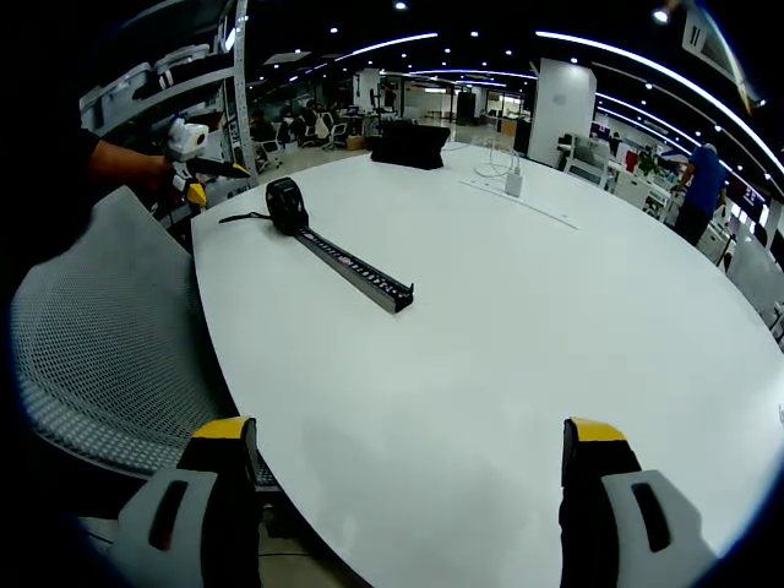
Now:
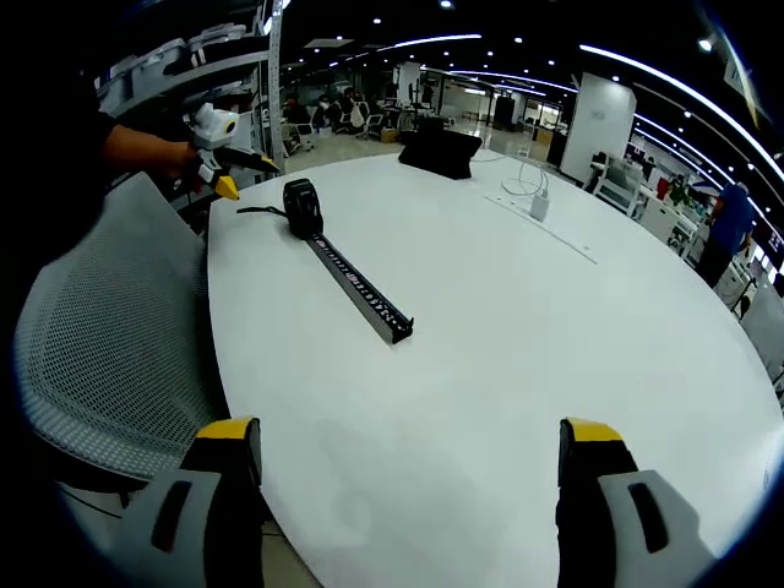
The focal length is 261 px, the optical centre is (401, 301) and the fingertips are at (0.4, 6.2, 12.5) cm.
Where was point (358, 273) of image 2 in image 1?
[350, 255]
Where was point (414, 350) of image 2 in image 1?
[417, 317]
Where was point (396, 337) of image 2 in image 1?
[399, 305]
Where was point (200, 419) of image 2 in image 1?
[204, 415]
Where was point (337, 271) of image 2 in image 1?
[329, 257]
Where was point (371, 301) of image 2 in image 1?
[368, 277]
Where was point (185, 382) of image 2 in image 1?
[186, 380]
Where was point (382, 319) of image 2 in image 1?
[382, 290]
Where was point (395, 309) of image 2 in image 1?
[393, 280]
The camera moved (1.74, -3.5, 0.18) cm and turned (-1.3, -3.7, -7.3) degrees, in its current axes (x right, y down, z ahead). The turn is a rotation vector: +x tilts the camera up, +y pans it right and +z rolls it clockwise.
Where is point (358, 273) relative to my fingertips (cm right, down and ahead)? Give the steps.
In image 1: (350, 255)
Lens distortion: small
Corrected for the turn = (350, 255) rotated by (1.3, 3.7, 7.3) degrees = (374, 244)
Shift in y = 244 - 273 = -29 px
Pixels from centre = 244 - 301 = -57 px
Depth = (focal length * move down - pixels from centre * move ahead) / shift = (261 * (-3.5) - (-57) * 0.18) / (-29) = (-913.5 - (-10.26)) / (-29) = -903.24 / (-29) = 31.1 cm
Right of the camera ≈ -5.3 cm
Down from the camera ≈ -3.3 cm
Offset = (right, down, depth) - fingertips = (-5.3, -3.3, 31.1) - (0.4, 6.2, 12.5) = (-5.7, -9.5, 18.6) cm
Would closing now pinch that exact spot? no
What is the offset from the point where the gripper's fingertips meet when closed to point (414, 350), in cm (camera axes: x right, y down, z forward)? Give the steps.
In image 1: (417, 317)
Lens distortion: small
Corrected for the turn = (417, 317) rotated by (1.3, 3.7, 7.3) degrees = (432, 314)
Shift in y = 314 - 350 = -36 px
Pixels from centre = 314 - 301 = 13 px
Depth = (focal length * move down - pixels from centre * move ahead) / shift = (261 * (-3.5) - 13 * 0.18) / (-36) = (-913.5 - 2.34) / (-36) = -915.84 / (-36) = 25.4 cm
Right of the camera = (x - centre x) * depth / focal length = (414 - 401) * 25.4 / 261 = 1.3 cm
Down from the camera = (y - centre y) * depth / focal length = (350 - 301) * 25.4 / 261 = 4.8 cm
Offset = (right, down, depth) - fingertips = (1.3, 4.8, 25.4) - (0.4, 6.2, 12.5) = (0.9, -1.4, 12.9) cm
Would closing now pinch that exact spot? no
